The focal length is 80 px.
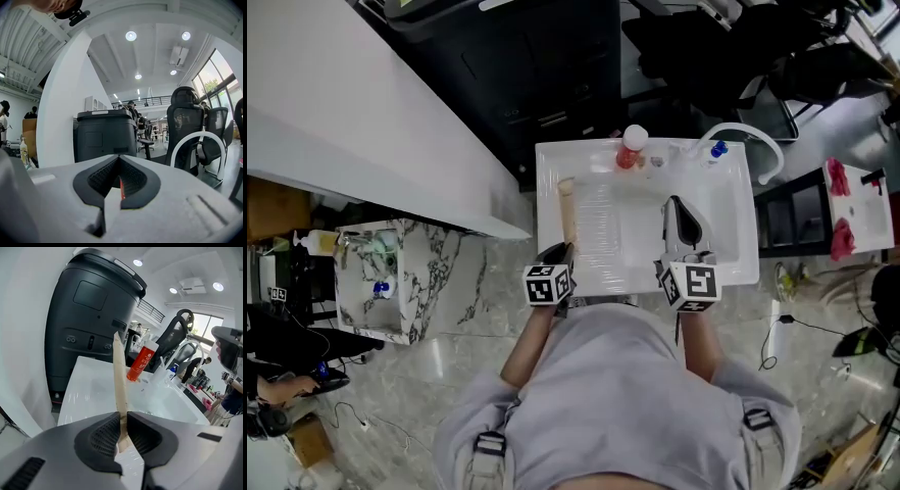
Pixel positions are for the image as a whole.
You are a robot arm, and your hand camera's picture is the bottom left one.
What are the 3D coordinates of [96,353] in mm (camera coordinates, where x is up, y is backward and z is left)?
(99, -514, 163)

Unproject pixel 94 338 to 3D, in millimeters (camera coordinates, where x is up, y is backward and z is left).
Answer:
(177, -453, 160)

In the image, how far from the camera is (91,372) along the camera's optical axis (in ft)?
0.973

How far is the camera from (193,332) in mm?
3468

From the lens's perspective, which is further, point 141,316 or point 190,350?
point 141,316

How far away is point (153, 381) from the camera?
0.476 metres

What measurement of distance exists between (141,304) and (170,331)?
5300 millimetres

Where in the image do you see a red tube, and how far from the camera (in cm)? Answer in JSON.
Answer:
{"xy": [140, 362], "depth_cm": 34.9}

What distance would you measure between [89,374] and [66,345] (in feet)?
0.866

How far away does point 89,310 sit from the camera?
35.4 centimetres

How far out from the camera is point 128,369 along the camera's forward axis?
43.6 centimetres

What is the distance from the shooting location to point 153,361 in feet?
2.746

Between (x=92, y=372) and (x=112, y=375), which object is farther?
(x=112, y=375)

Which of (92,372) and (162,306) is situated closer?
(92,372)

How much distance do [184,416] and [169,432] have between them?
0.469 metres

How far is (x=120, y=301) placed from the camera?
1.312ft

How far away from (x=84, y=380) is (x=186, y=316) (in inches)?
37.71

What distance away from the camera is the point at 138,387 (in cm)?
38.5
